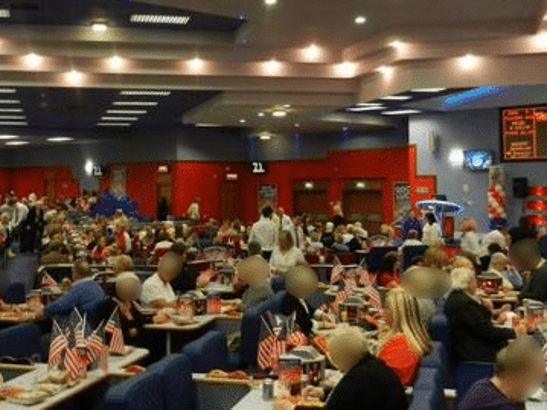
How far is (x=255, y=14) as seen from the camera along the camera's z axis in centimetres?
1035

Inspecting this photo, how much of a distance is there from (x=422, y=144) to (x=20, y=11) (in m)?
10.6

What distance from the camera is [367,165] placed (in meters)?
24.1

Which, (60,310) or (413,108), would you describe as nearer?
(60,310)

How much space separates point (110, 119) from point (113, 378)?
17.5m

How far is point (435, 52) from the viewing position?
1249 cm

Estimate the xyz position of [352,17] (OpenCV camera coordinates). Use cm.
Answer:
(116, -274, 1104)

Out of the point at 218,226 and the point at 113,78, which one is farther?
the point at 218,226

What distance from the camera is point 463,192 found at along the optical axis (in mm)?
17374

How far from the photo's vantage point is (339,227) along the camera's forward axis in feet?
52.4

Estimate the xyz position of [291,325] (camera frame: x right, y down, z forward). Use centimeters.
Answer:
(13, 86, 554)

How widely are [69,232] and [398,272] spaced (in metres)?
6.81

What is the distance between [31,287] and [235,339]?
5.69 m

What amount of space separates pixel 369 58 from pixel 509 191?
4890mm

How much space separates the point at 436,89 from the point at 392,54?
1126mm

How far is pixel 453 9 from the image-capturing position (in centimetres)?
1074

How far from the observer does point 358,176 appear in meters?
24.4

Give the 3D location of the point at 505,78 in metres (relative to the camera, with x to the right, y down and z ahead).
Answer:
(3.81, -2.09, 12.60)

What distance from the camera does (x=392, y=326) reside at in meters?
5.15

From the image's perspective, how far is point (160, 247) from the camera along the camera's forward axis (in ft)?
39.2

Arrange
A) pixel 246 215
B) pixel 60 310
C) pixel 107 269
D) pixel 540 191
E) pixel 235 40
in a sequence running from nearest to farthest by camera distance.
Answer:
pixel 60 310
pixel 107 269
pixel 235 40
pixel 540 191
pixel 246 215

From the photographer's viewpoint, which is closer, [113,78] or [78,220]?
[113,78]

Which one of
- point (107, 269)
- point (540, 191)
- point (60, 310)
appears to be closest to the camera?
point (60, 310)
